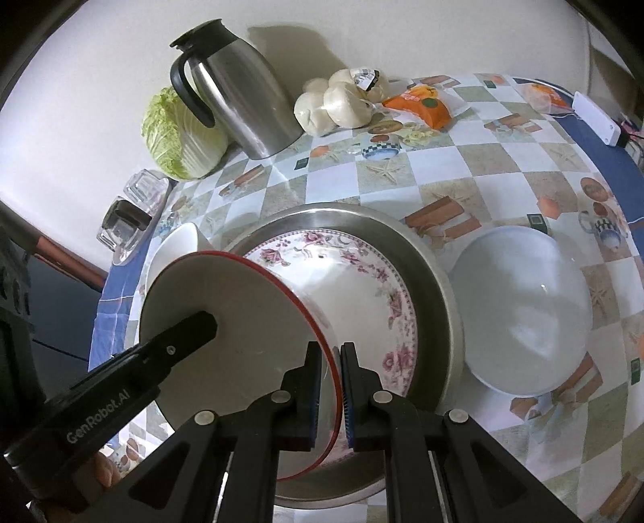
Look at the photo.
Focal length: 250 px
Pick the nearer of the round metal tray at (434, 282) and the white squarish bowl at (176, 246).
The round metal tray
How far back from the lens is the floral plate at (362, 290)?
7.1 inches
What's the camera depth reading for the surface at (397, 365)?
5.5 inches
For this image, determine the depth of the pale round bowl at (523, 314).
5.8 inches
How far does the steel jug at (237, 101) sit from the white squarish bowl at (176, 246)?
9.4 inches
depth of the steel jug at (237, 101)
11.2 inches
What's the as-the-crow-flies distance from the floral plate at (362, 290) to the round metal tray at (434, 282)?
2.3 inches
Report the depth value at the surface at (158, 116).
10.9 inches
